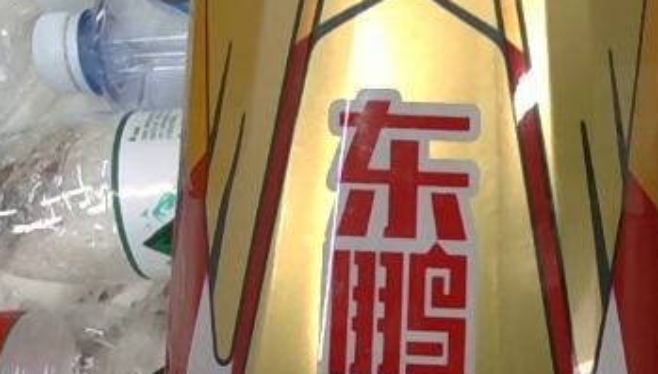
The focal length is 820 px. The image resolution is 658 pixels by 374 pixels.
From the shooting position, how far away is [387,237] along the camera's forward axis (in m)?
0.08

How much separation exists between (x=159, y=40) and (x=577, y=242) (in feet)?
0.87

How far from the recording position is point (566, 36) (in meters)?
0.09

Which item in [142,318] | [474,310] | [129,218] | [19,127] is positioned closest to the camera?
[474,310]

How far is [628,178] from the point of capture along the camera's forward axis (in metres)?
0.09

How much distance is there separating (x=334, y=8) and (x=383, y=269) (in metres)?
0.03

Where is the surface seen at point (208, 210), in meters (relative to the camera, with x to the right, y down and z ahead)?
(-0.013, 0.003, 0.093)

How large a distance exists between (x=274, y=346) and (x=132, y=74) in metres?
0.26

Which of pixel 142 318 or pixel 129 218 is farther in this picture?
pixel 142 318

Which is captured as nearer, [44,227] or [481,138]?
[481,138]

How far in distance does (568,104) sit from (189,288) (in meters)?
0.05

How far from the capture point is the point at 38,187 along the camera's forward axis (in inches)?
14.07

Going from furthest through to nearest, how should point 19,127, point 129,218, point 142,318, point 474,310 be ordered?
point 19,127, point 142,318, point 129,218, point 474,310

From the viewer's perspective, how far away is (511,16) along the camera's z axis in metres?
0.09

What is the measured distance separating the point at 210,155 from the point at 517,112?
3.4 centimetres

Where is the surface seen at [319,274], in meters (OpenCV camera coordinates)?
(-0.001, 0.009, 0.085)

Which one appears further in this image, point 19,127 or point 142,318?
point 19,127

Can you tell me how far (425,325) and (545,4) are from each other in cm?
3.7

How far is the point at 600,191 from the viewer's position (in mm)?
85

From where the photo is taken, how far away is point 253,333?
8.7cm

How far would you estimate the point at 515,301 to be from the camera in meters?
0.08

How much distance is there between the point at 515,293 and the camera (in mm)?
82

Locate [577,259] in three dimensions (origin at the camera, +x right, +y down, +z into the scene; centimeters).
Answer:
(2.6, 0.8, 8.3)
